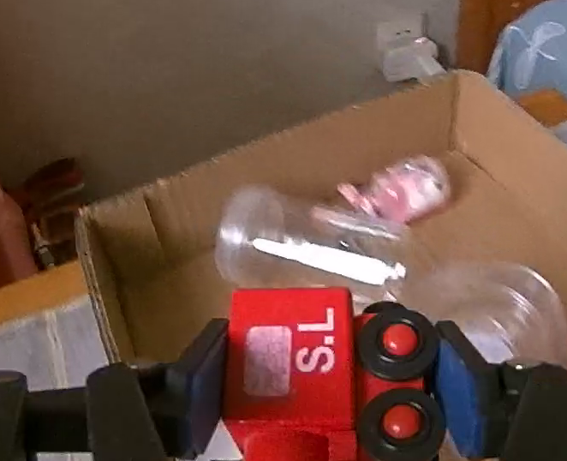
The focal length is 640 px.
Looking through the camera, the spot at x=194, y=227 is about 36.2 cm away.
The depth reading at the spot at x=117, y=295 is 34.3 cm.
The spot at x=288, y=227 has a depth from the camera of 33.8 cm.
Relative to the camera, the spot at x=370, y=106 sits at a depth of 36.6 cm.
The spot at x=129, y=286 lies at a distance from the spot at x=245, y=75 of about 62.5 cm.
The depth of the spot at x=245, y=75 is 92.9 cm.
